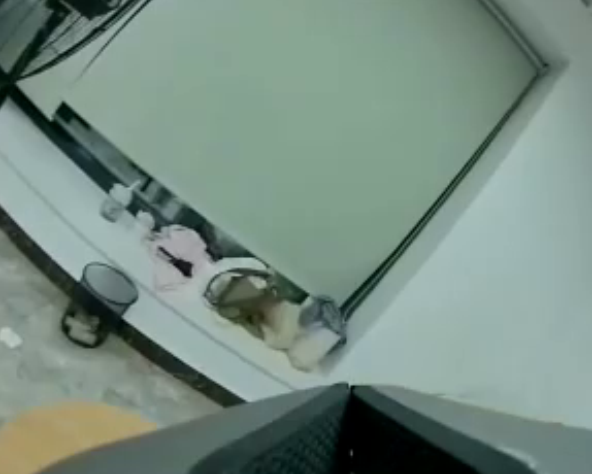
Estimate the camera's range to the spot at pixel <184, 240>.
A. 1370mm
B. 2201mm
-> A
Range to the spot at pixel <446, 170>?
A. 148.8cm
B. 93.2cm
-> A
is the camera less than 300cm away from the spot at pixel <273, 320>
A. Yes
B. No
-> A
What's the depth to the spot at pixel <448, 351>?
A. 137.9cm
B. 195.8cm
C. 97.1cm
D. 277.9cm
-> A
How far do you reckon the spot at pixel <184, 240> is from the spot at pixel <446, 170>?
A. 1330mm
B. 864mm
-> A
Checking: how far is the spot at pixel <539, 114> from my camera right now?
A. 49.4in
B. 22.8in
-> A
